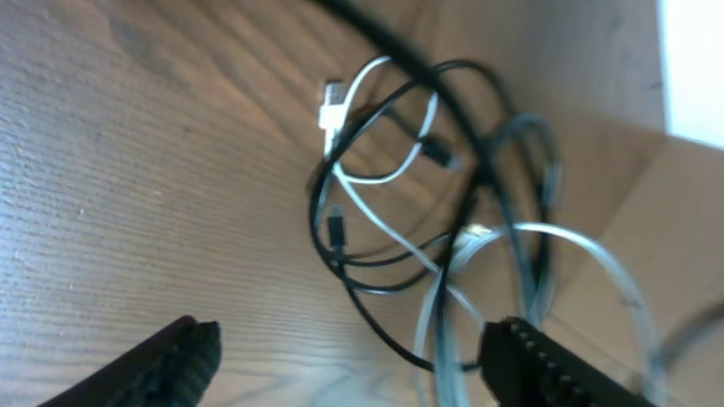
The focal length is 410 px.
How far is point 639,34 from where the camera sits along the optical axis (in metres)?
0.482

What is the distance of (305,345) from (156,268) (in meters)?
0.164

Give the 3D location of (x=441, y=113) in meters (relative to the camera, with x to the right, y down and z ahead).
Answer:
(0.062, -0.070, 0.316)

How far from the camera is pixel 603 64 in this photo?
456mm

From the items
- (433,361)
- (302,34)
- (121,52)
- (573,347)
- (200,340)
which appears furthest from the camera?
(573,347)

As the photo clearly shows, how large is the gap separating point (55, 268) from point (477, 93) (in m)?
0.306

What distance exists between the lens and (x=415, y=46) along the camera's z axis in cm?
26.6

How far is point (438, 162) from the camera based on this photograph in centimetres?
33.8

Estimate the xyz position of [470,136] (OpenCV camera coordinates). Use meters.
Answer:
(0.094, -0.059, 0.355)

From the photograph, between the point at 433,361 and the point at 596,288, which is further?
the point at 596,288

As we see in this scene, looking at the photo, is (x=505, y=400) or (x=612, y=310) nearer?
(x=505, y=400)

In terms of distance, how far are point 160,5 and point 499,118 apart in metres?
0.295

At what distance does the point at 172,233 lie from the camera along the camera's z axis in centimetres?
21.6

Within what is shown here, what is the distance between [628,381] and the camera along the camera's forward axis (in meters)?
0.708

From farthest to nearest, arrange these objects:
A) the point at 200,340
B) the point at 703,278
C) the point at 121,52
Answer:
the point at 703,278
the point at 121,52
the point at 200,340

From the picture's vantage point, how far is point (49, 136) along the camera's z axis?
0.160 m

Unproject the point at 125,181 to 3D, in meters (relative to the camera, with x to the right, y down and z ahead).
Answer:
(-0.112, -0.011, 0.188)

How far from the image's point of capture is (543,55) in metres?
0.369

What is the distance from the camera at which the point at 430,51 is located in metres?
0.276

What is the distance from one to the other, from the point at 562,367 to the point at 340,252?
248mm

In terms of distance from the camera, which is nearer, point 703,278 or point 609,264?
point 703,278

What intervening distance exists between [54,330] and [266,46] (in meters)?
0.179

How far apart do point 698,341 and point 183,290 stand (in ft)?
2.627
